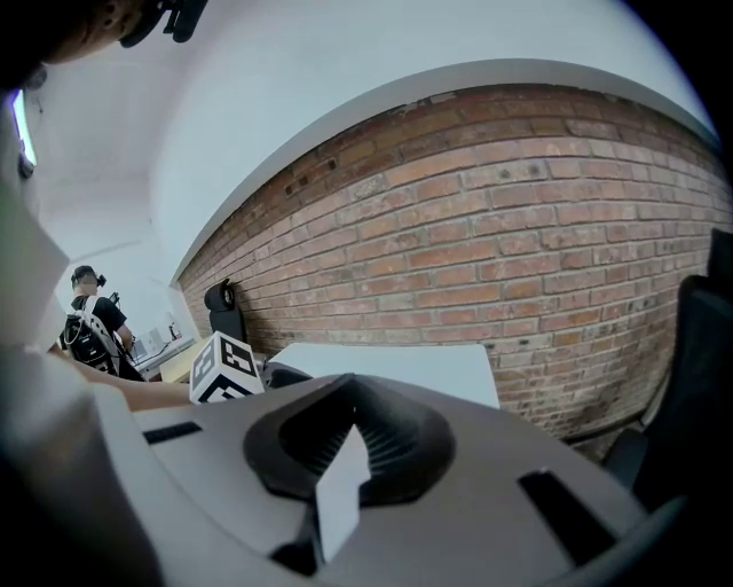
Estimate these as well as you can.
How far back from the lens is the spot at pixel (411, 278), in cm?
about 47.2 centimetres
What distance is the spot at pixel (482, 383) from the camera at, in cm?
about 31.7 centimetres
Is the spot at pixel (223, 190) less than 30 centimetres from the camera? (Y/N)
N
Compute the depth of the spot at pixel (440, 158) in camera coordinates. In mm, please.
about 343 millimetres
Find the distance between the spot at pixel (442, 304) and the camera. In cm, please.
about 46.0 centimetres
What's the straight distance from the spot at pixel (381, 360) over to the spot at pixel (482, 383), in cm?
about 28.9 centimetres
